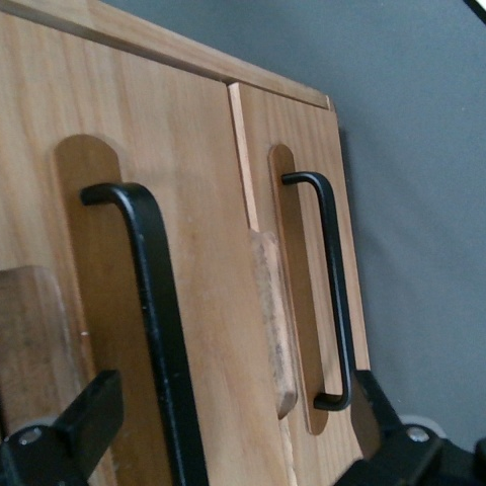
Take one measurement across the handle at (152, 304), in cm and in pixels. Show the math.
True size ≈ 11.0 cm
Opposite edges: (113, 184), (205, 463)
Apparent size = √((205 - 113)² + (463 - 184)²) = 294 px
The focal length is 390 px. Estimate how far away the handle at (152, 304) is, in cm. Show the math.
Distance = focal length × true size / apparent size = 390 × 11.0 / 294 = 14.6 cm
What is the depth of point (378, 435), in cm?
10.3
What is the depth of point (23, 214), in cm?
13.8
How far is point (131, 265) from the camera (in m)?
0.144
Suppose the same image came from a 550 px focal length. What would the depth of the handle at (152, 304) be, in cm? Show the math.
Distance = focal length × true size / apparent size = 550 × 11.0 / 294 = 20.6 cm
